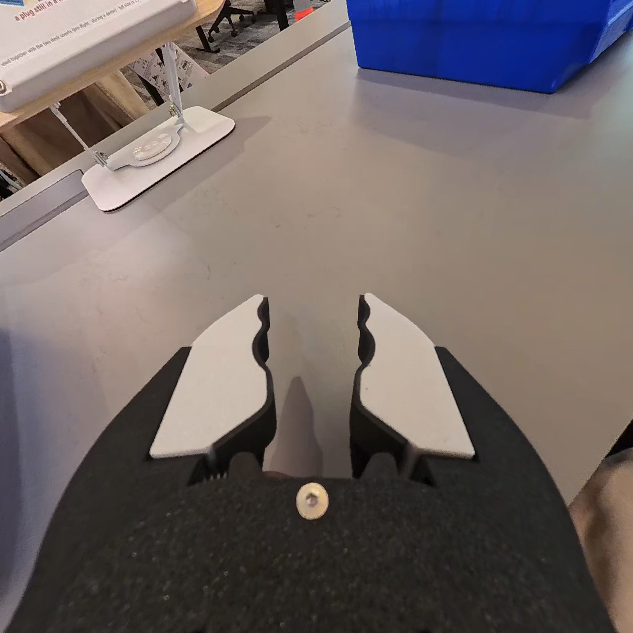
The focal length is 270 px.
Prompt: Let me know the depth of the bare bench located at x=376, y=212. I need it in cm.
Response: 23.6 centimeters

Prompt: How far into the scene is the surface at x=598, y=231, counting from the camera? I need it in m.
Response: 0.178 meters

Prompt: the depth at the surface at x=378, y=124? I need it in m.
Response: 0.305 meters

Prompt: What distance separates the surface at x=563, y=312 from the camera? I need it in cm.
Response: 15.8 centimeters

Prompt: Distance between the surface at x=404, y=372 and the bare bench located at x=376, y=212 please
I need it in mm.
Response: 191 millimeters

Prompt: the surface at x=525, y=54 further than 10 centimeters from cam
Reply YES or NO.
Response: YES

